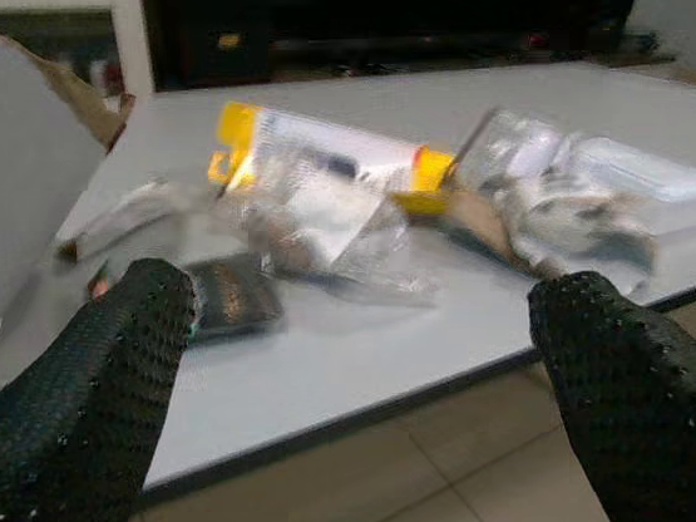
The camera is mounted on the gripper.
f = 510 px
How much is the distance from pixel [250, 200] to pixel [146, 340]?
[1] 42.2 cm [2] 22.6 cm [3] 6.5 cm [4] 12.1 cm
2
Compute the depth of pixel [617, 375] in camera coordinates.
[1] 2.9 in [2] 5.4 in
1
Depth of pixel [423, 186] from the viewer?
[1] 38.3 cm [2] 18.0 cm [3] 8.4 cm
1
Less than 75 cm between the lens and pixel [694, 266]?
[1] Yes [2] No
1
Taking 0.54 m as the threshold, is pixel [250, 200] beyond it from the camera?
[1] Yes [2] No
2
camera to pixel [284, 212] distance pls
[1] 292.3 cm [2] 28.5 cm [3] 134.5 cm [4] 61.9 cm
2
